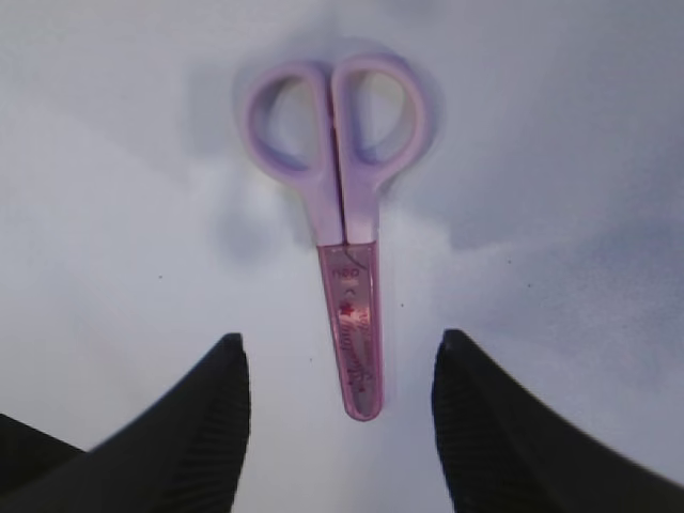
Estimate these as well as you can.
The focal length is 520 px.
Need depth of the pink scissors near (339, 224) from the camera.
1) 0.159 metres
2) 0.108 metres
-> 1
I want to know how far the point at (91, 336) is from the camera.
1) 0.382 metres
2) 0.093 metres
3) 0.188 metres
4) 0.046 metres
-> 3
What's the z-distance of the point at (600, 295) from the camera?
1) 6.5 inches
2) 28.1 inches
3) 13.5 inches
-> 1
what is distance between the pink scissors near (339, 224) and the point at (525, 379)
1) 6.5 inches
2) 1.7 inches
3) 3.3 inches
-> 3
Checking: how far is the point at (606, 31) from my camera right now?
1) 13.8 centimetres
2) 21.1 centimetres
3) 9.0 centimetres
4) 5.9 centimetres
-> 1
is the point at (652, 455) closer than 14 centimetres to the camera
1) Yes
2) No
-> 2
